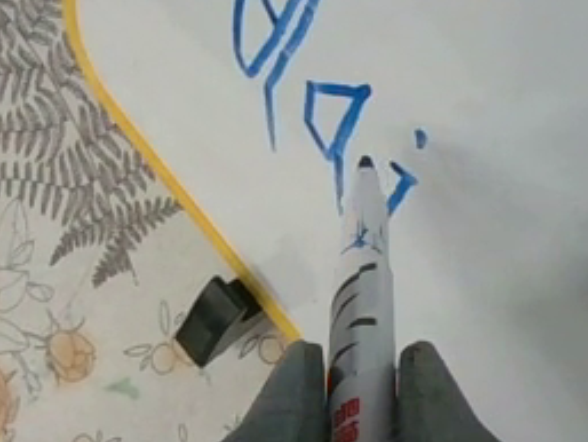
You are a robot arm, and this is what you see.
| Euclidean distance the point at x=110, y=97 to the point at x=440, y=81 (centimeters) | 15.6 |
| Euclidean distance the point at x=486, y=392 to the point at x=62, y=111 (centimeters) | 19.9 |
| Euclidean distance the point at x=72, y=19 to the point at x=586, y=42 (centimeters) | 19.6 |
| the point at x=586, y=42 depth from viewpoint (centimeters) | 15.6 |
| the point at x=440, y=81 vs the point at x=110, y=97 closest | point at x=440, y=81 |
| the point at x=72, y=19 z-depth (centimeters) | 31.1 |
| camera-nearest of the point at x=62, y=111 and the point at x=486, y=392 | point at x=486, y=392 |
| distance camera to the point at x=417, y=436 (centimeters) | 10.1 |
